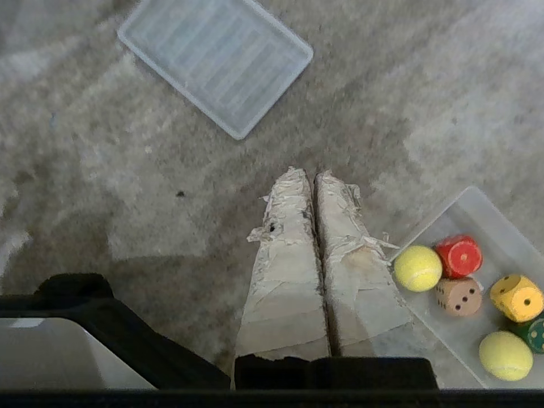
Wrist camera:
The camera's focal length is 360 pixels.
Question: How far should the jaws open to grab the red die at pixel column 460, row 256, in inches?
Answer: 2.1 in.

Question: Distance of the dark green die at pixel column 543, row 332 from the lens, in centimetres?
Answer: 48.9 cm.

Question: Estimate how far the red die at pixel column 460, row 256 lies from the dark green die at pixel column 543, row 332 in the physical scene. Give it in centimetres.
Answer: 15.3 cm.

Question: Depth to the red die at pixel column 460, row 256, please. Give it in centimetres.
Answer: 49.9 cm.

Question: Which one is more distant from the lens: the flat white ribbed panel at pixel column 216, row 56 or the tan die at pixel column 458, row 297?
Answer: The flat white ribbed panel.

